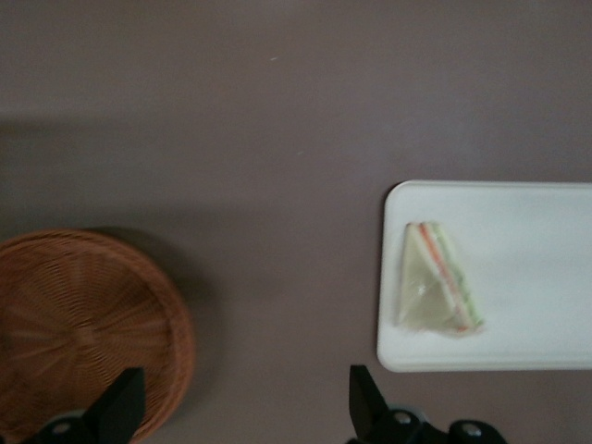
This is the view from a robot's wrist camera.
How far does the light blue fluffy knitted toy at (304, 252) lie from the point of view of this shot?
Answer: This photo doesn't show any light blue fluffy knitted toy.
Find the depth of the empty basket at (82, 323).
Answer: 18.3 in, roughly.
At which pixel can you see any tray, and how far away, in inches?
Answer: (536, 268), 19.5 in
